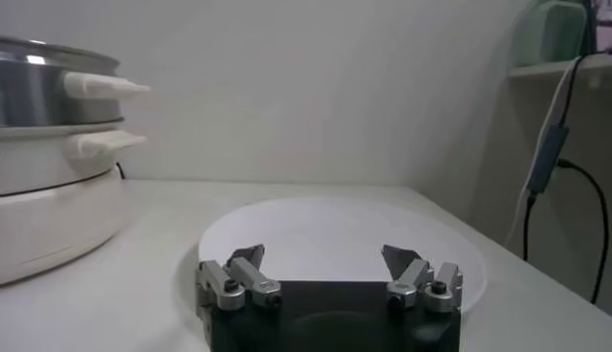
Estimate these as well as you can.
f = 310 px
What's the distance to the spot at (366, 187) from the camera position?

Roughly 724 mm from the viewpoint.

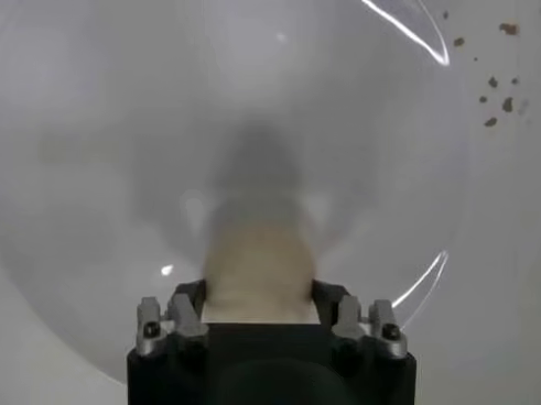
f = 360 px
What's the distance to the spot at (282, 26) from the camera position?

Roughly 242 mm from the viewpoint.

